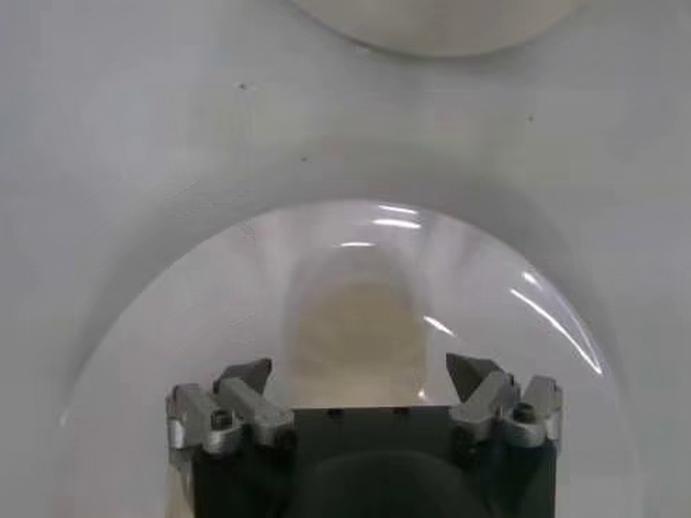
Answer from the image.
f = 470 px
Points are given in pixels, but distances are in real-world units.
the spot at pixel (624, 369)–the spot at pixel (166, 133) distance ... 0.327m
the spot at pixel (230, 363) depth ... 0.266m
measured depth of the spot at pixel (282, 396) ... 0.268m
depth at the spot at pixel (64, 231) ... 0.274m
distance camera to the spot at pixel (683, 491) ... 0.288m
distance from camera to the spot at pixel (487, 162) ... 0.306m
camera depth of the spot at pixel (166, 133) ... 0.288m
